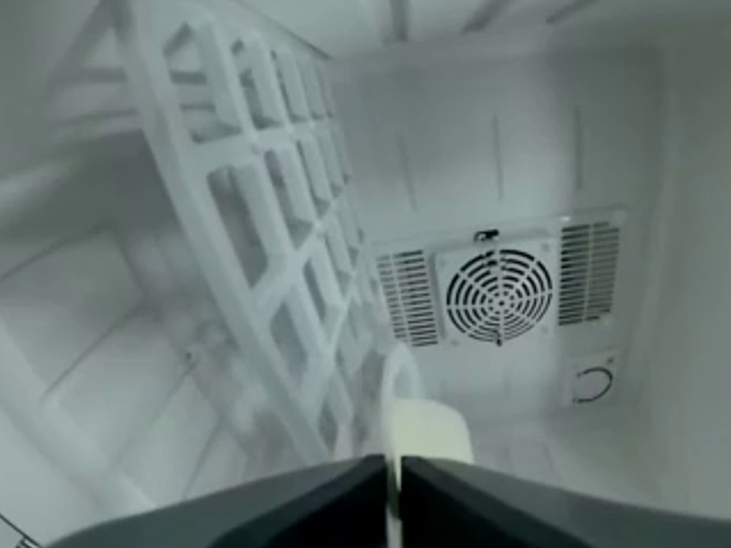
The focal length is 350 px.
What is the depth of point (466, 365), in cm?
29.8
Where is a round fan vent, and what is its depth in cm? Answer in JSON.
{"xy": [498, 294], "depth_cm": 24.8}
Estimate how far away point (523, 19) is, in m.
0.13
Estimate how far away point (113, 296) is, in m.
0.19
